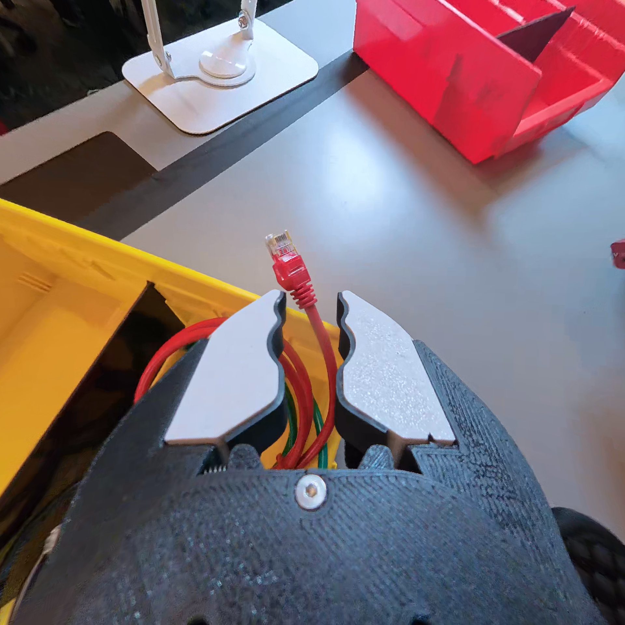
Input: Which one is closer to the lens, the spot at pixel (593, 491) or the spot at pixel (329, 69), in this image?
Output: The spot at pixel (593, 491).
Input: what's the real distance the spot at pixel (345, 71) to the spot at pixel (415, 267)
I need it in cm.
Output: Approximately 32.4 cm.
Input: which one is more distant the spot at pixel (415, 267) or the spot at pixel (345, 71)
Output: The spot at pixel (345, 71).
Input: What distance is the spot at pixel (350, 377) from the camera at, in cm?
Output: Approximately 7.9 cm.
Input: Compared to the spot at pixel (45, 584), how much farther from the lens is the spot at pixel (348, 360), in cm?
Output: Approximately 4.3 cm.
